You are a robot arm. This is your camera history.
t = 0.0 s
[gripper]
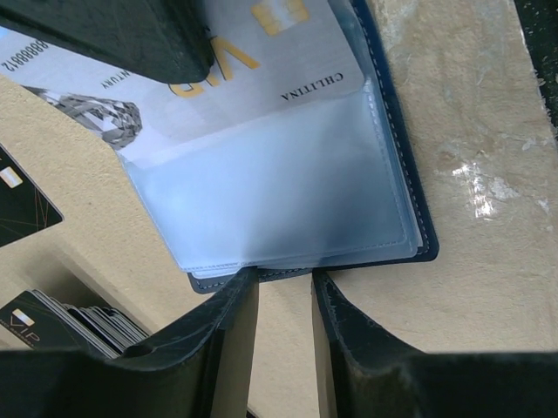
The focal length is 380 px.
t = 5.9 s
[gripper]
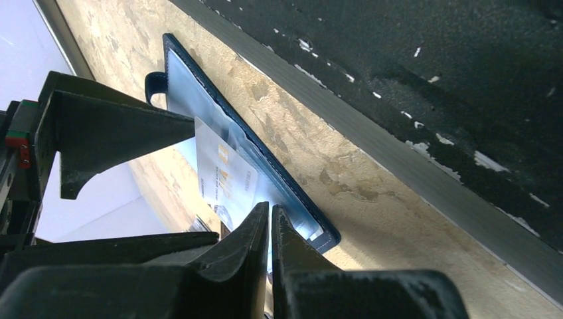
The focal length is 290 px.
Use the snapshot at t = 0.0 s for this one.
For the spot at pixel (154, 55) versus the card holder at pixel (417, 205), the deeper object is the card holder at pixel (417, 205).
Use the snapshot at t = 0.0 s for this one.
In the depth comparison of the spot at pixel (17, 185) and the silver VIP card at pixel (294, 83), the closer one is the silver VIP card at pixel (294, 83).
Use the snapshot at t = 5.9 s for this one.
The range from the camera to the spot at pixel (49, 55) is 496 millimeters.
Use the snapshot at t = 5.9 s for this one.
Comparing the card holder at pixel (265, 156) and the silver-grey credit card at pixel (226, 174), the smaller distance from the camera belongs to the card holder.
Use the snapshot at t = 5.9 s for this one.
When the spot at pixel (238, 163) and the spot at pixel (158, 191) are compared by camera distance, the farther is the spot at pixel (158, 191).
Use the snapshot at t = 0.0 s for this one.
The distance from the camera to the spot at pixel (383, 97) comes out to 100 millimeters.
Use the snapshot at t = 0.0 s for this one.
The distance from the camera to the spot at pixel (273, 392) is 211 millimeters.
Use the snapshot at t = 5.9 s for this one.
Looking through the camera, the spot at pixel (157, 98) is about 252 millimeters away.
